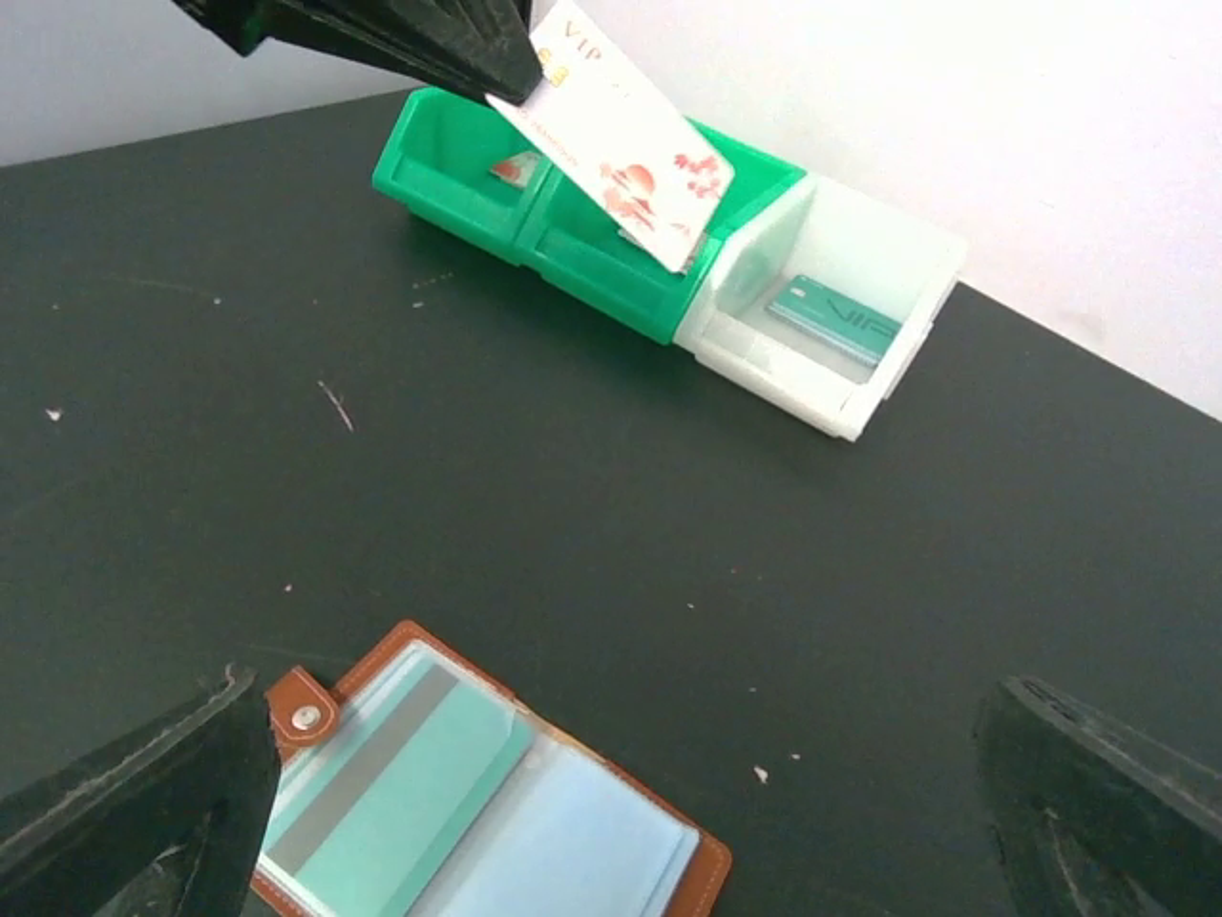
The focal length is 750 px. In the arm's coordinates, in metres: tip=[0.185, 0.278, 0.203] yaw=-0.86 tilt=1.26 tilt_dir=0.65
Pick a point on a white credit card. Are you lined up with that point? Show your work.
White credit card: at (596, 115)
Where the gripper would land if it went straight down: below the picture
Gap right in the picture ≈ -0.008 m
Gap up in the picture ≈ 0.216 m
Picture right, in the arm's axes = (cos(yaw), sin(yaw)) = (cos(-0.86), sin(-0.86)) = (0.652, -0.758)
Picture up, in the arm's axes = (-sin(yaw), cos(yaw)) = (0.758, 0.652)
Move = gap right × picture right + gap up × picture up = -0.008 × (0.652, -0.758) + 0.216 × (0.758, 0.652) = (0.159, 0.147) m
New position = tip + move = (0.185, 0.278) + (0.159, 0.147) = (0.344, 0.425) m
Distance to move = √(0.159² + 0.147²) = 0.217 m
Lined up (within 0.02 m)? 0.217 ≥ 0.02, so no
